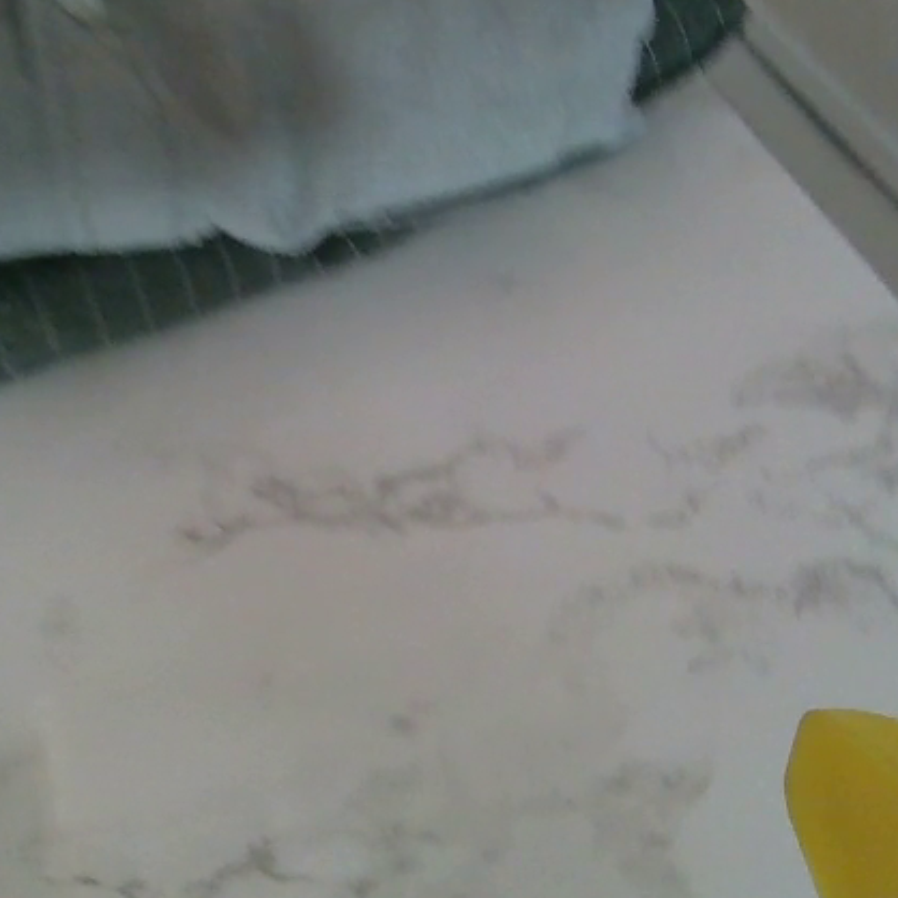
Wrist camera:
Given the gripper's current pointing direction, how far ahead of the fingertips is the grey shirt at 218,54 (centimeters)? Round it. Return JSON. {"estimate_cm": 13}
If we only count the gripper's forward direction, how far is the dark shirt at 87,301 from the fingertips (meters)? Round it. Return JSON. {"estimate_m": 0.12}
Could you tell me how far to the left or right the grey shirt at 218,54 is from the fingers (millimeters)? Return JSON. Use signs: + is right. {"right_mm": -34}
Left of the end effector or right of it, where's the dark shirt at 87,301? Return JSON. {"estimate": "left"}
